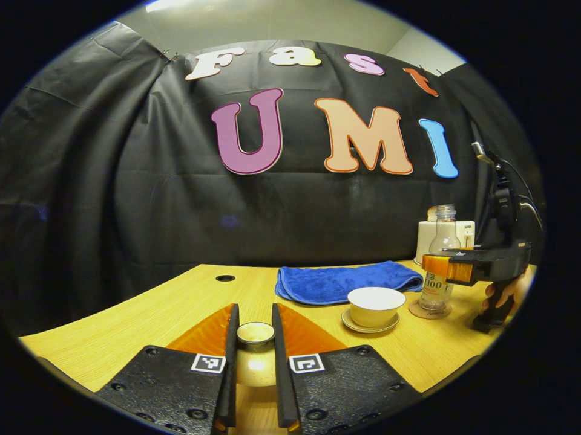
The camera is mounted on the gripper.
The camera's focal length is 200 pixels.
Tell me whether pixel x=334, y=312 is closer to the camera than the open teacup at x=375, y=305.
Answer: no
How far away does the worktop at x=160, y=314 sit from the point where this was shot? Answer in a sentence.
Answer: The photo places the worktop at x=160, y=314 at a depth of 8.8 inches.
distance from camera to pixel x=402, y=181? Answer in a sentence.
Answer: The camera depth at pixel x=402, y=181 is 22.9 inches.
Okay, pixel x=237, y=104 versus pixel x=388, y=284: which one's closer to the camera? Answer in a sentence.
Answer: From the camera's viewpoint, the closer of pixel x=237, y=104 and pixel x=388, y=284 is pixel x=388, y=284.
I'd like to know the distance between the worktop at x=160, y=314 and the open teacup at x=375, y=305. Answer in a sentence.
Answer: The worktop at x=160, y=314 and the open teacup at x=375, y=305 sit about 13.0 inches from each other.
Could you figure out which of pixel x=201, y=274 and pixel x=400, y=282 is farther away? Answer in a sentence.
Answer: Between pixel x=400, y=282 and pixel x=201, y=274, the one that lies farther from the camera is pixel x=201, y=274.
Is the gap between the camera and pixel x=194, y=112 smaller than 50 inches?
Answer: yes
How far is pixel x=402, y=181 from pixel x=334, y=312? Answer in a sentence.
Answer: A string stretched from pixel x=402, y=181 to pixel x=334, y=312 would measure 20.9 inches.
